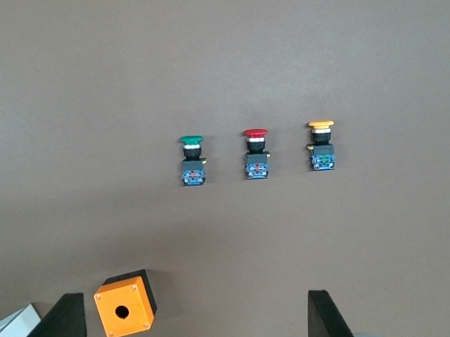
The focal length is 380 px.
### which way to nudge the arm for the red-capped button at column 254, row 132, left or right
right

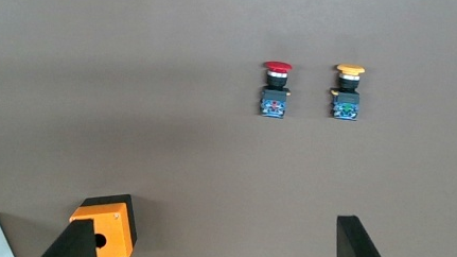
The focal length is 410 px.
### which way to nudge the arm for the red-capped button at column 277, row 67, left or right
right

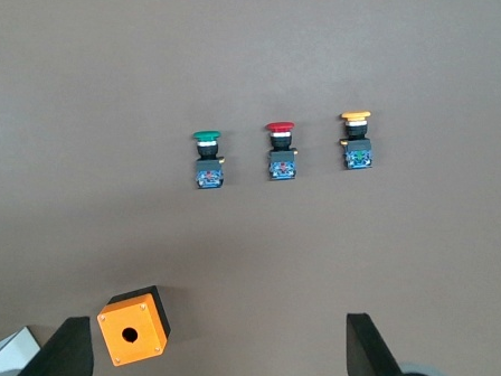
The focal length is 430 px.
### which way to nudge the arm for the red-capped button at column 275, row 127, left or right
right

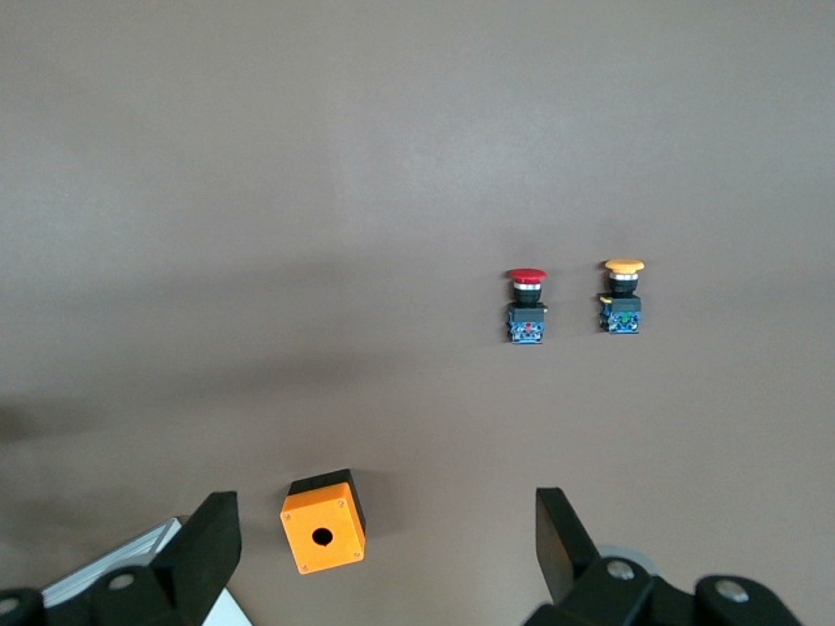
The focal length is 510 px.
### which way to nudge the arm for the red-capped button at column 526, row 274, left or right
right

